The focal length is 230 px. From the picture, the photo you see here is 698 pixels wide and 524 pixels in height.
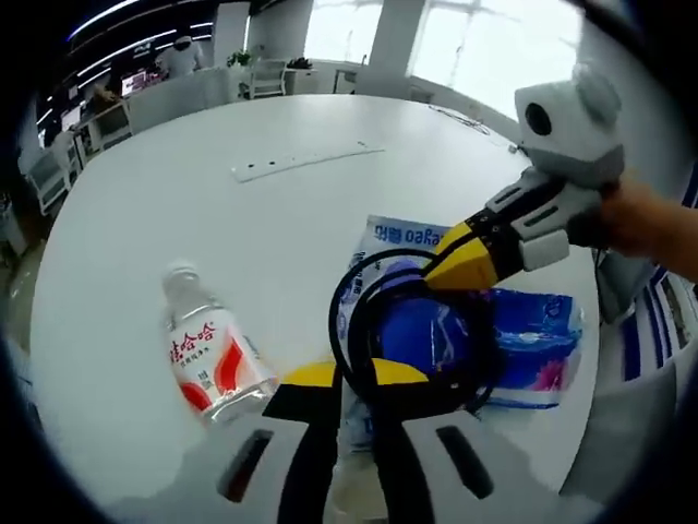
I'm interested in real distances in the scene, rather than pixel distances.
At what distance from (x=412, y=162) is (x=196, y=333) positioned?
440mm

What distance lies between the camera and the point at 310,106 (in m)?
0.606

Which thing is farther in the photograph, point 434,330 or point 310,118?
point 310,118

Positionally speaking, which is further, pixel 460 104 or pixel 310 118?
pixel 460 104

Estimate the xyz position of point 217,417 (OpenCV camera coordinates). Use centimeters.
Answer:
(-6.4, 7.4, 7.4)

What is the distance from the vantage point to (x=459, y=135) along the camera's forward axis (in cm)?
73.6

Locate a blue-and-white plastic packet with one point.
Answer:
(513, 349)

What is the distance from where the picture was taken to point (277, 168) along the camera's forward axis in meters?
0.308

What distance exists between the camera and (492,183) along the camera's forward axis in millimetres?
457

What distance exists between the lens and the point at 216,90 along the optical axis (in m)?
0.600

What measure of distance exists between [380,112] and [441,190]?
51.4cm

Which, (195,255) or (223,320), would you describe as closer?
(223,320)

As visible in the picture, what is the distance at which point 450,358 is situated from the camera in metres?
0.142

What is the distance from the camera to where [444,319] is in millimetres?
156

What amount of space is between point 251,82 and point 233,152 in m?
2.829

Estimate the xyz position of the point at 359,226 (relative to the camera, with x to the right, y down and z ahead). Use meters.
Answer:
(0.004, -0.037, 0.252)

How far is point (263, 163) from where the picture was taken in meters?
0.314

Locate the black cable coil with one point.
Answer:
[406,328]

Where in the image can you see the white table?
(142,207)

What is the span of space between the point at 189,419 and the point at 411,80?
10.016 feet
